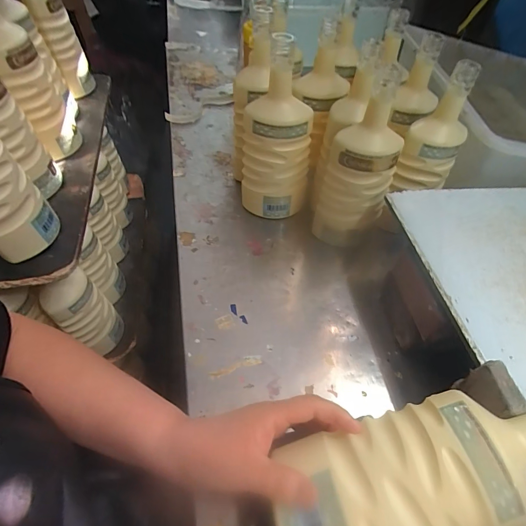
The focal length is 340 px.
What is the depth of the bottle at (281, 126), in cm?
51.7
